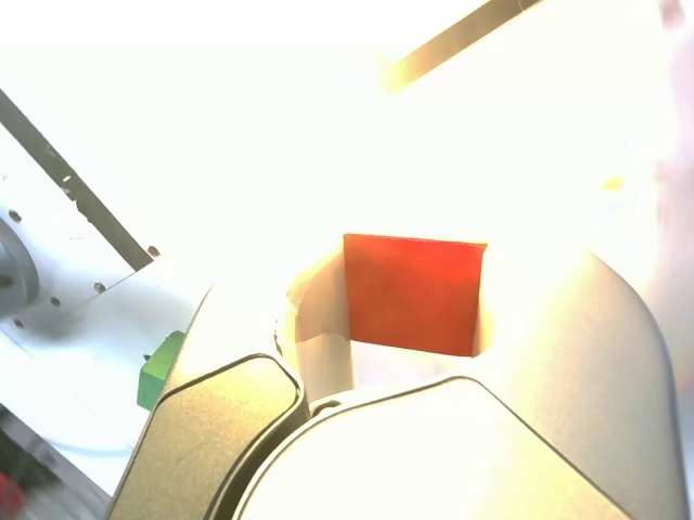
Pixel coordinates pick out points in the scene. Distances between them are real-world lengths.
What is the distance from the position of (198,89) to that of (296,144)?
0.06 m

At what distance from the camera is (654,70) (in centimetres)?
16.0

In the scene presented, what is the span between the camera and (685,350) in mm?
213

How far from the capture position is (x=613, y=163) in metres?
0.18

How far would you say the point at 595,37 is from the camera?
0.522 feet

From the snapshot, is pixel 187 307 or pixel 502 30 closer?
pixel 502 30

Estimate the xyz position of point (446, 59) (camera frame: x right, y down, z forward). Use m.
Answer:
(0.042, -0.084, 0.175)

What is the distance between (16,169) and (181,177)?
11.6cm

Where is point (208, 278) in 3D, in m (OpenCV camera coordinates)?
(-0.086, 0.012, 0.268)

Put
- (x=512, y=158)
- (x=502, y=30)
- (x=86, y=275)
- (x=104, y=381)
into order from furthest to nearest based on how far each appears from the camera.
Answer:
(x=104, y=381)
(x=86, y=275)
(x=512, y=158)
(x=502, y=30)

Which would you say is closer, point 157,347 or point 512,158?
point 512,158

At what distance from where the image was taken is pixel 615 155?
17.7cm

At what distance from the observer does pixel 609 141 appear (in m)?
0.17

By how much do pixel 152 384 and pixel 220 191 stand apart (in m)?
0.14

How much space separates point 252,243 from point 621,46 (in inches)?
7.66

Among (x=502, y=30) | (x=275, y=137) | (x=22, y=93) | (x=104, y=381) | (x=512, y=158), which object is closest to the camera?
(x=502, y=30)

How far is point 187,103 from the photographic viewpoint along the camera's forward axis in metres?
0.21

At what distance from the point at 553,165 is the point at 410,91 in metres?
0.07

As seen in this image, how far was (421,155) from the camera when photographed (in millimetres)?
197

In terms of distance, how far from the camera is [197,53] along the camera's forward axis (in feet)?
0.65

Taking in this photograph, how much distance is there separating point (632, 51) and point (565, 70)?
0.90 inches

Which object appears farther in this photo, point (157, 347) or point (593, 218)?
point (157, 347)

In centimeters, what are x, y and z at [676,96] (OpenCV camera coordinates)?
(12.8, -6.3, 16.2)
